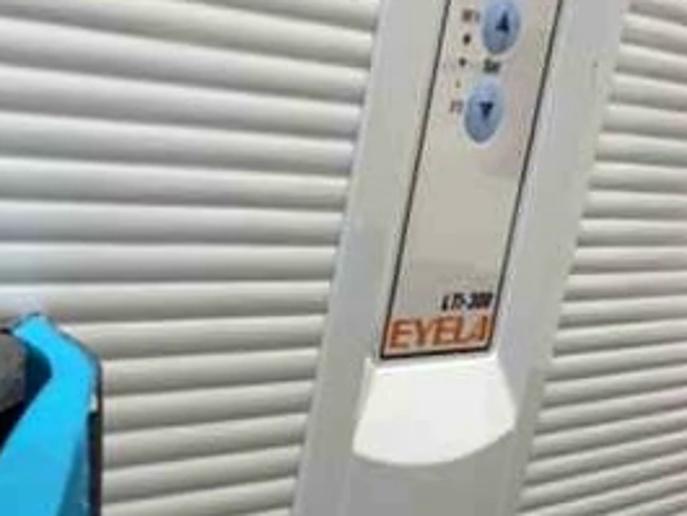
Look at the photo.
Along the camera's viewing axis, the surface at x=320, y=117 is 22.2 centimeters out.
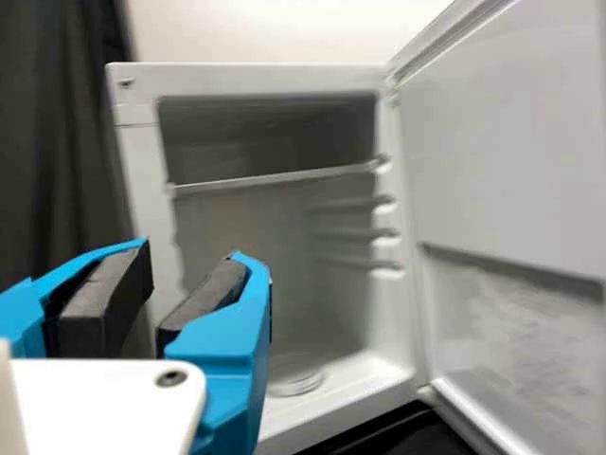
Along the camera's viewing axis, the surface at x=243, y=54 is 69.2 centimeters out.
